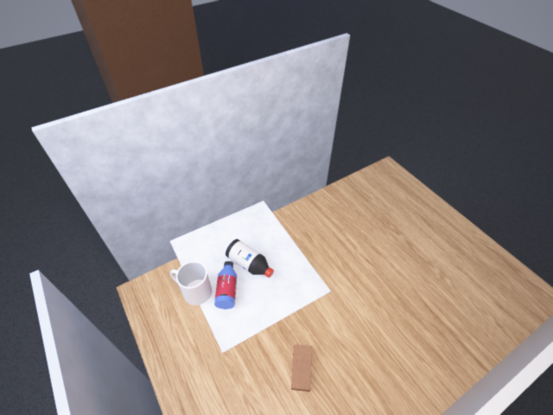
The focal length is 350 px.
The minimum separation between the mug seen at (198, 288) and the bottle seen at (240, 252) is 0.092m.
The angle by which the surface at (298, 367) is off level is 0 deg.
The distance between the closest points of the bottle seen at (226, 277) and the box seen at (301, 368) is 0.197m.
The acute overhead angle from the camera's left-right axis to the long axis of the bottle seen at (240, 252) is 37 deg.
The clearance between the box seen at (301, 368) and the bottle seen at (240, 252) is 0.206m.
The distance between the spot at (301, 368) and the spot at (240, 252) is 0.368m.
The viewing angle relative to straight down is 40 deg.
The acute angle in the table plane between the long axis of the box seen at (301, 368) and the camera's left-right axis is 85 deg.
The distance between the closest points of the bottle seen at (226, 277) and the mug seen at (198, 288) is 0.017m.
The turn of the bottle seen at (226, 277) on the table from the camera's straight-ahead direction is 0 deg.
